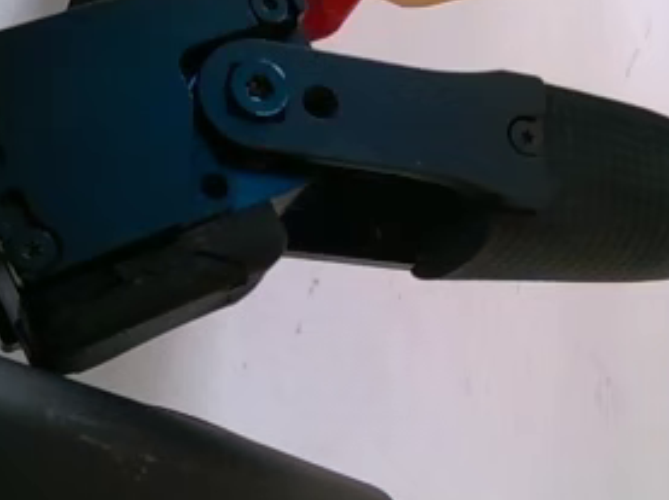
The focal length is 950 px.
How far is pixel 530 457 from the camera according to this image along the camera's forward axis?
382 mm

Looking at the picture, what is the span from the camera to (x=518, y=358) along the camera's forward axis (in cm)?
38.3

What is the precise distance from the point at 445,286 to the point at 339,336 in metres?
0.073

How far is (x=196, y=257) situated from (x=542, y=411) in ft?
1.088

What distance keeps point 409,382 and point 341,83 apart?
225mm

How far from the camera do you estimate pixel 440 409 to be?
0.323 metres

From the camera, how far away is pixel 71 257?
0.264 feet

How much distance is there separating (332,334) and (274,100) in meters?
0.187

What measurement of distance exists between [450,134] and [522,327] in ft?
1.010

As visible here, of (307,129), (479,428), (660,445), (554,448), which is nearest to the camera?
(307,129)

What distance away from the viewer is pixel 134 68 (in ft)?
0.281

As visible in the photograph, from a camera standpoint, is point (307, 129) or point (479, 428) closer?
point (307, 129)

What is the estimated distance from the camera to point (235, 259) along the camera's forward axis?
89mm

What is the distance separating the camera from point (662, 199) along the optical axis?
10.2 centimetres

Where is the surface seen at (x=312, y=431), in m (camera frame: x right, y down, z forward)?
(-0.006, 0.049, 0.259)

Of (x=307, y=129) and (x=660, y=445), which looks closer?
(x=307, y=129)

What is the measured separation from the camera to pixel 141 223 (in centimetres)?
8.3

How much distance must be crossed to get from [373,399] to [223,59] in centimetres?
21.0

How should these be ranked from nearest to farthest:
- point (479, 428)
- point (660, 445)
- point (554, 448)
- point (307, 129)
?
point (307, 129) < point (479, 428) < point (554, 448) < point (660, 445)

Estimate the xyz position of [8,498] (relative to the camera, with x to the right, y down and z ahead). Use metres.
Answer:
(-0.022, 0.017, 0.063)

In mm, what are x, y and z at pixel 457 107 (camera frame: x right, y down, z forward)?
(12, -14, 94)

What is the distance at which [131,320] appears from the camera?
8.5 centimetres
